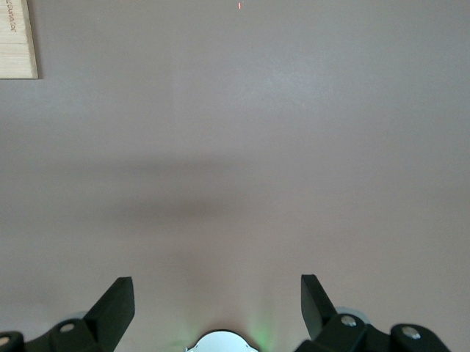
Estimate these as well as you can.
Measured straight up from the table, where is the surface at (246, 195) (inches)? 0.0 in
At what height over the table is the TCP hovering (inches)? 18.2 in
